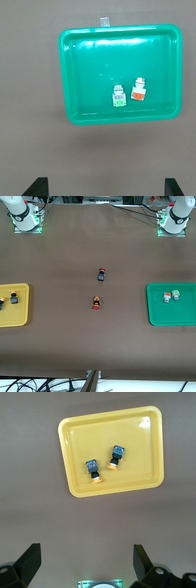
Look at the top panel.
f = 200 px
Question: Do you know how wide the green tray near (87, 61) is (centimetres)?
Answer: 33.3

